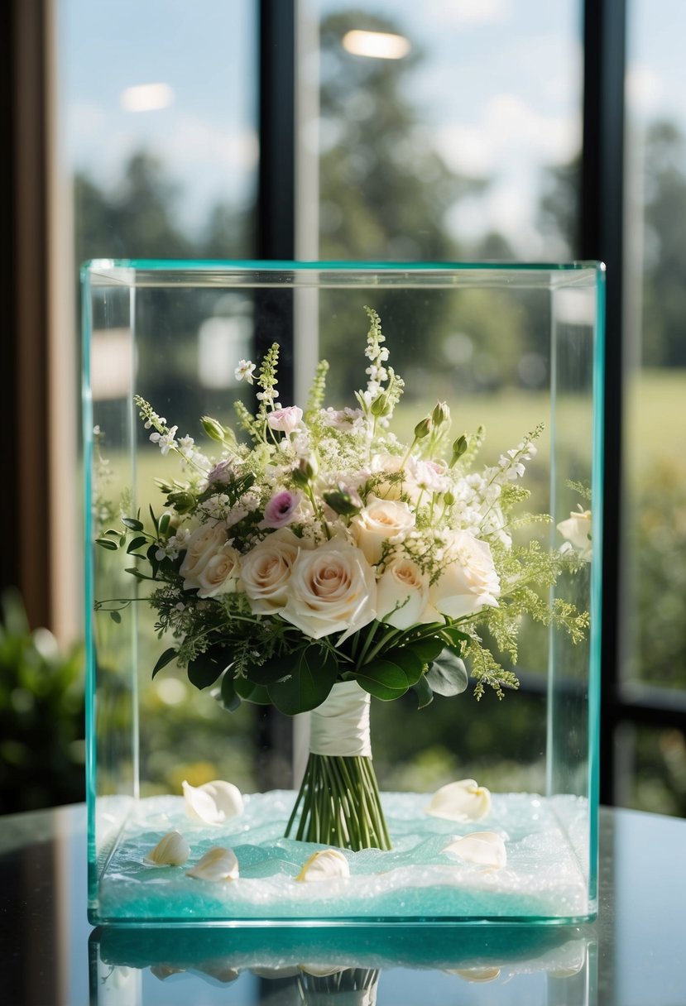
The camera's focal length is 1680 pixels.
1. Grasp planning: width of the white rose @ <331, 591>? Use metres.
0.07 m
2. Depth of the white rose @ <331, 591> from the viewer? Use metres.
1.16 m
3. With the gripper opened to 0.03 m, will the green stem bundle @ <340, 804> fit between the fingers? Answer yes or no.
No
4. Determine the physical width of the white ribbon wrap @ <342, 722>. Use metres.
0.05 m
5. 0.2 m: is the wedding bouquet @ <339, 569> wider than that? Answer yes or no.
Yes
